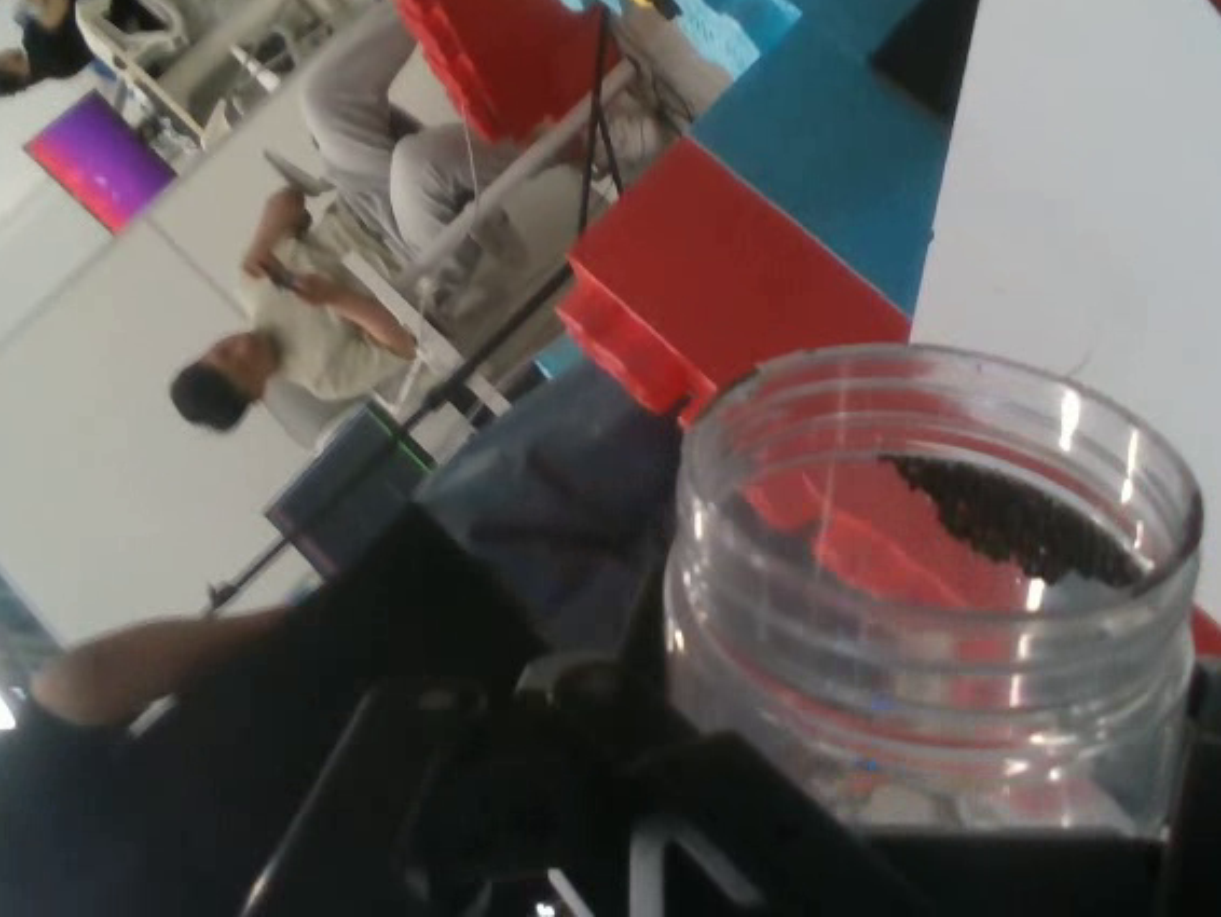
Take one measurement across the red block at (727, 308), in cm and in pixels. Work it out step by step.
Actual size ≈ 19.0 cm
Opposite edges: (647, 404), (797, 226)
Size in the image = √((797 − 647)² + (404 − 226)²) = 233 px
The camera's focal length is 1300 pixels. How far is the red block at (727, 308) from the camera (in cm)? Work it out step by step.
Depth = focal length × actual size ÷ size in the image = 1300 × 19.0 ÷ 233 = 106.0 cm
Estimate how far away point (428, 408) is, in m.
2.43
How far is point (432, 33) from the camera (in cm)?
215.7
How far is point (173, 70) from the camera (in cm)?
435.3
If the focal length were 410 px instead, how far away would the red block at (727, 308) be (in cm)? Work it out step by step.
Depth = focal length × actual size ÷ size in the image = 410 × 19.0 ÷ 233 = 33.4 cm
